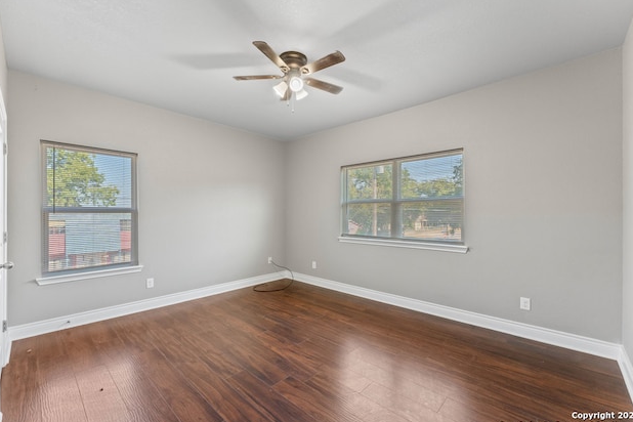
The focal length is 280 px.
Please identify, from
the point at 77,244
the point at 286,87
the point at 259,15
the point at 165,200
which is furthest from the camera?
the point at 165,200

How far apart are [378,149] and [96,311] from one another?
13.2 ft

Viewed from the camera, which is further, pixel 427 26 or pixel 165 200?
pixel 165 200

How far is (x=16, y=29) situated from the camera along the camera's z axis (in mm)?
2110

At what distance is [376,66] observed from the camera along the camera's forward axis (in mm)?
2690

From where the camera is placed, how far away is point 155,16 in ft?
6.57

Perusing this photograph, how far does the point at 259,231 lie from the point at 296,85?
3.02 meters

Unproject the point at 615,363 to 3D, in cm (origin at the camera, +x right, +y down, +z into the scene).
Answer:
(245, 125, 236)

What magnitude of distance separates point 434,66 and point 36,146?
3.99 metres

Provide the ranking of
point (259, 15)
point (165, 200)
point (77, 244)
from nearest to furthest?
point (259, 15) → point (77, 244) → point (165, 200)

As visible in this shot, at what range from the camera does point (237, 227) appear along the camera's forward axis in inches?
181

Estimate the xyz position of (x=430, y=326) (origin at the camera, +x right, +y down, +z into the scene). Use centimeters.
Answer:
(125, 127, 313)

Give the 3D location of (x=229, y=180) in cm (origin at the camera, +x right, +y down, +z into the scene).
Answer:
(-138, -48, 451)

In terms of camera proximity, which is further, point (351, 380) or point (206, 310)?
point (206, 310)

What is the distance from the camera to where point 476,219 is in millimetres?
3175

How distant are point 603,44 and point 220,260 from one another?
481 centimetres

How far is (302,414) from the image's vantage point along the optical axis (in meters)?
1.78

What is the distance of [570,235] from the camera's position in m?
2.62

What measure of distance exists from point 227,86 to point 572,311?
402 centimetres

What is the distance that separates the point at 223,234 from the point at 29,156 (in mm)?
2328

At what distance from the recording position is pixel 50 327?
2.88 metres

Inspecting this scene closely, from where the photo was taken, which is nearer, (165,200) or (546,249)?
(546,249)

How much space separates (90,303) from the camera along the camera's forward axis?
3.16 m
